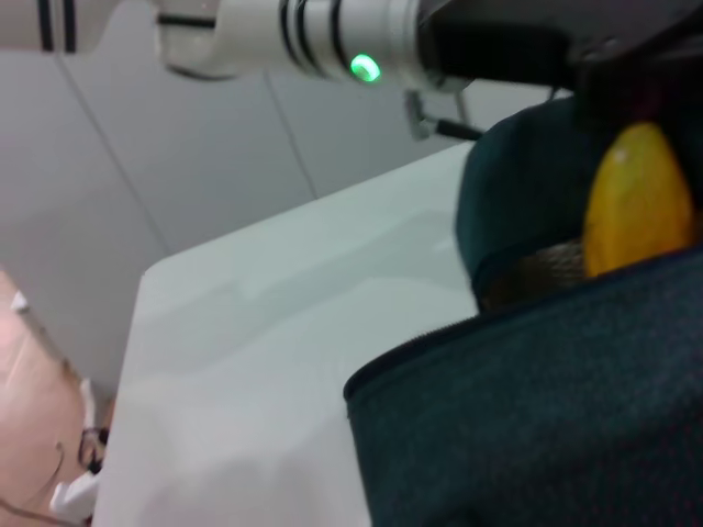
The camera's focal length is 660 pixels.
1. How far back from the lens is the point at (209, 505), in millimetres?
369 millimetres
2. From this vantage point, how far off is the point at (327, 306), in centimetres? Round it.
50 centimetres
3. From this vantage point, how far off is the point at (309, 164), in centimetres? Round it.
139 centimetres
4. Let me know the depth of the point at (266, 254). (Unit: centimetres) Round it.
61 centimetres
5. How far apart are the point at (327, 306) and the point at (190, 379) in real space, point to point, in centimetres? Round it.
11 centimetres
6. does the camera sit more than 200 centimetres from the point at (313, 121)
No
